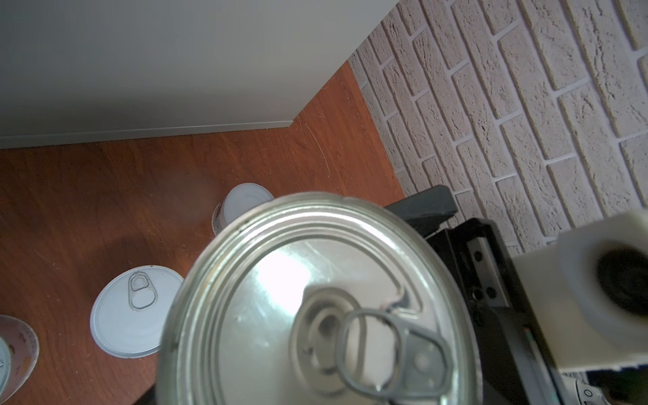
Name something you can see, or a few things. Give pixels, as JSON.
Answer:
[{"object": "pale ring-pull can", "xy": [135, 311]}, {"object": "plain-lidded pale can", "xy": [241, 207]}]

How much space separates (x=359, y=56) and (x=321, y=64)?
452mm

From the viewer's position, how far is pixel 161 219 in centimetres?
28.8

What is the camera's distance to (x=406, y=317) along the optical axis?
0.220 feet

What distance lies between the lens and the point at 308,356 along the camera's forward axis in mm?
67

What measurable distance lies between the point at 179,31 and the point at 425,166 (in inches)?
24.44

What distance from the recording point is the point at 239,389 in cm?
6.3

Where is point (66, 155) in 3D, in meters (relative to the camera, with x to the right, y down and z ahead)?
(-0.276, -0.058, 0.250)

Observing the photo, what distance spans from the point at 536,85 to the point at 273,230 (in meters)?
0.62

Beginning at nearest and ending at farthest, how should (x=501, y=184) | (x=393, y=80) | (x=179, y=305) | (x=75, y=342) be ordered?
(x=179, y=305)
(x=75, y=342)
(x=501, y=184)
(x=393, y=80)

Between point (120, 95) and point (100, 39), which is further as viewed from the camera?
point (120, 95)

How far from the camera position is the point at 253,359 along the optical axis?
0.07 meters

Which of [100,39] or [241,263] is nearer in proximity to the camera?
[241,263]

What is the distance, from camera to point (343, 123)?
56.3 cm

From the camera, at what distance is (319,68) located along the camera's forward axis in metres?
0.31

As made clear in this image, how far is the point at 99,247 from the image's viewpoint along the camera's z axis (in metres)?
0.25

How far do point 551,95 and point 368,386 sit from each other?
24.64 inches

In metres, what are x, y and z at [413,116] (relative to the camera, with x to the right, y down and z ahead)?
(0.261, -0.241, 0.621)
